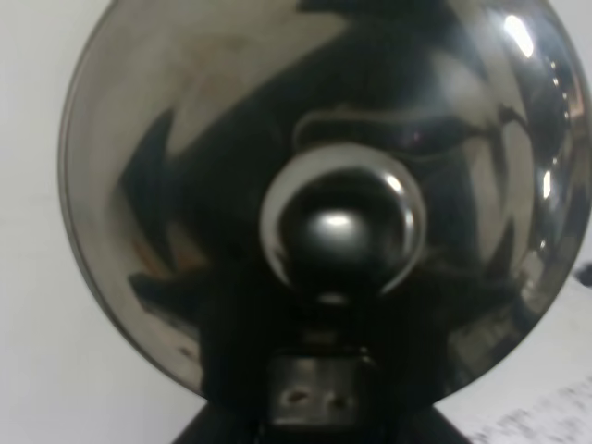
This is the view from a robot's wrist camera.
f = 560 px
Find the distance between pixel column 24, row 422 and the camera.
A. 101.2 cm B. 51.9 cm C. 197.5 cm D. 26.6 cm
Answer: D
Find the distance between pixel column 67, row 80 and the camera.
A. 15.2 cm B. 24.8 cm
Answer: B
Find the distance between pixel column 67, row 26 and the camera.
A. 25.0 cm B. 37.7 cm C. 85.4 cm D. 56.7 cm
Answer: A
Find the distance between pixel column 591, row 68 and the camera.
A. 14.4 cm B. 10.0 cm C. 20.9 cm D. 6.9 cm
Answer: C
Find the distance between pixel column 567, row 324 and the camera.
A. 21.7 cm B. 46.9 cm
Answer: A
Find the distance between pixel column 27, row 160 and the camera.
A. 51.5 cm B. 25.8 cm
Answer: B
